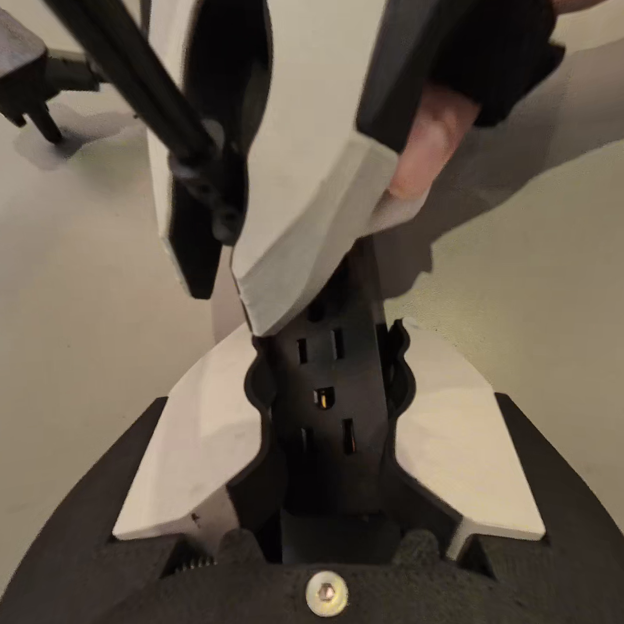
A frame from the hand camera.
Could you tell me how far apart the point at <513, 552> and the point at <6, 529> really are?

about 189 mm

Say the depth of the point at <109, 401>.

about 155 mm

By how much does the camera's distance to the point at <542, 309> exceed its distance to the point at <513, 552>?

about 86 mm

I'm checking: the point at <388, 554> further than 200 mm from the camera? Answer yes or no.

no

So how far away from us is the point at <348, 526> in this picture?

about 124 mm

